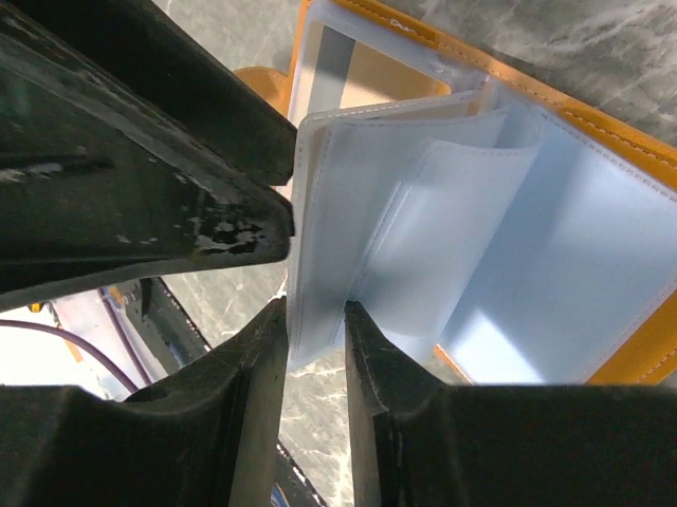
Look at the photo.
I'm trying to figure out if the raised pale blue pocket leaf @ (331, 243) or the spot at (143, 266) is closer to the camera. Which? The spot at (143, 266), I think.
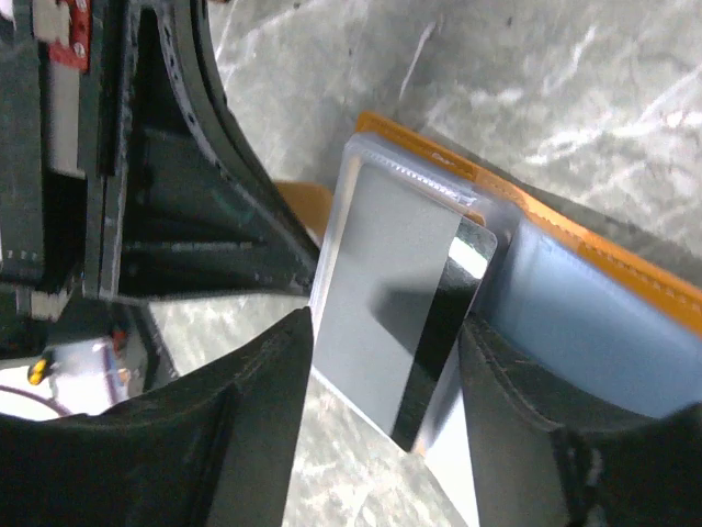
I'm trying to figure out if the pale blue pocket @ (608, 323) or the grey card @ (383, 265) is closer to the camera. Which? The pale blue pocket, I think.
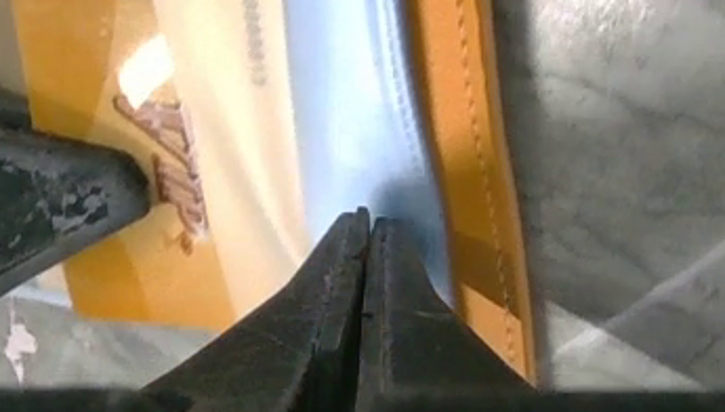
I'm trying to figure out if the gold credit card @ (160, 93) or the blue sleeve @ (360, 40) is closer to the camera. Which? The blue sleeve, I think.
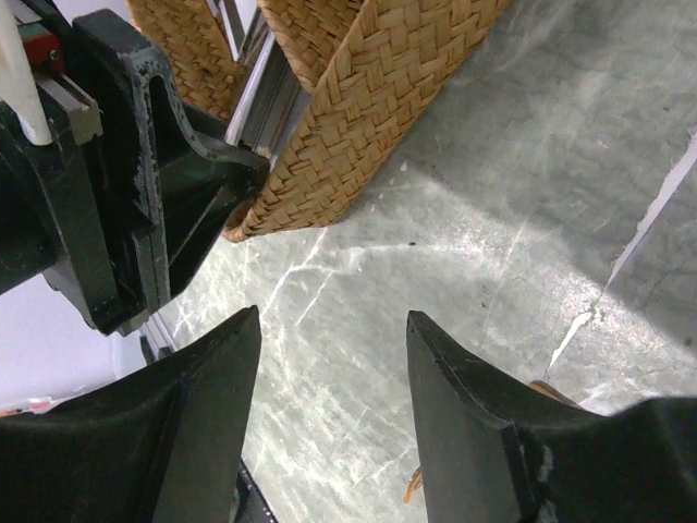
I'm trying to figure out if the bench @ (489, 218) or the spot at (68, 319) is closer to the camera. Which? The bench @ (489, 218), I think.
